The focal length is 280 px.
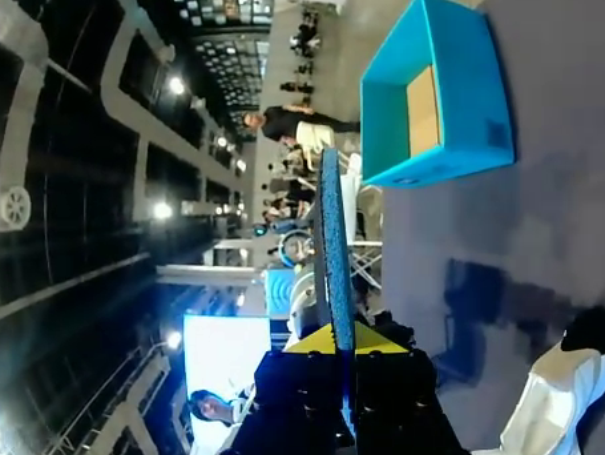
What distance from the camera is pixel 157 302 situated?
615.0 centimetres

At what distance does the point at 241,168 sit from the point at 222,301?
3.543m

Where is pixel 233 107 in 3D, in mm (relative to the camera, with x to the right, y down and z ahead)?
(-2086, -3404, 7382)

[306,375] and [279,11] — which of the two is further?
[279,11]

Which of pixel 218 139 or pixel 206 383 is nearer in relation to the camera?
pixel 206 383

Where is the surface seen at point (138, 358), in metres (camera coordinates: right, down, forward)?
(-3.964, 3.019, 5.248)

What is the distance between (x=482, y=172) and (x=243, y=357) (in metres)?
1.858

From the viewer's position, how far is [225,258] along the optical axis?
7.052 metres

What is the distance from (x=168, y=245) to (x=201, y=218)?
116.1 cm

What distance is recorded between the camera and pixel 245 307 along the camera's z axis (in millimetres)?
5965

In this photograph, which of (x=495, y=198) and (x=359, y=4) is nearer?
(x=495, y=198)

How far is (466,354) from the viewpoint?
436 mm

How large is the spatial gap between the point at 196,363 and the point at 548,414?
199.5 centimetres

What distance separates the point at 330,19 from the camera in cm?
522.8

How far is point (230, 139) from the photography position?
7430 mm

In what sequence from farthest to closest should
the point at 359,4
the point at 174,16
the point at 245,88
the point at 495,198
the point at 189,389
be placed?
1. the point at 245,88
2. the point at 174,16
3. the point at 359,4
4. the point at 189,389
5. the point at 495,198

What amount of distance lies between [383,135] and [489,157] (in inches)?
14.84

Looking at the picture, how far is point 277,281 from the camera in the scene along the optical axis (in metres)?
3.216

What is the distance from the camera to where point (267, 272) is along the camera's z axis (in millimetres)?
3280

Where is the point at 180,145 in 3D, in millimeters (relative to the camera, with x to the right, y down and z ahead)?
(-3332, -2119, 6771)

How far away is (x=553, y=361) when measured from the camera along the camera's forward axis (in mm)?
160

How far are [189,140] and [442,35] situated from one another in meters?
7.758

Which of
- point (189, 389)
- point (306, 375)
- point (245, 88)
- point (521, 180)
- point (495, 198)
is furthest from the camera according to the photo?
point (245, 88)
